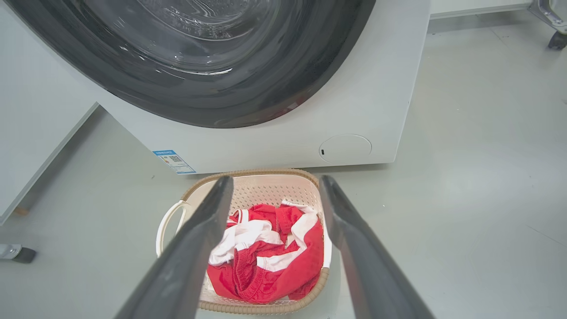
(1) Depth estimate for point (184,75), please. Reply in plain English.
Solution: The depth of point (184,75) is 0.363m.
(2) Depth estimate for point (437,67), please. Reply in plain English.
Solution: The depth of point (437,67) is 0.687m.
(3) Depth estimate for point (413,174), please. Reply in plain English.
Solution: The depth of point (413,174) is 0.489m.
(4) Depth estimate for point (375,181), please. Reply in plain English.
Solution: The depth of point (375,181) is 0.503m.
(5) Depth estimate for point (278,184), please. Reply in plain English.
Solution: The depth of point (278,184) is 0.437m.
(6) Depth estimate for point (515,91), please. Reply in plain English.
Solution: The depth of point (515,91) is 0.552m.
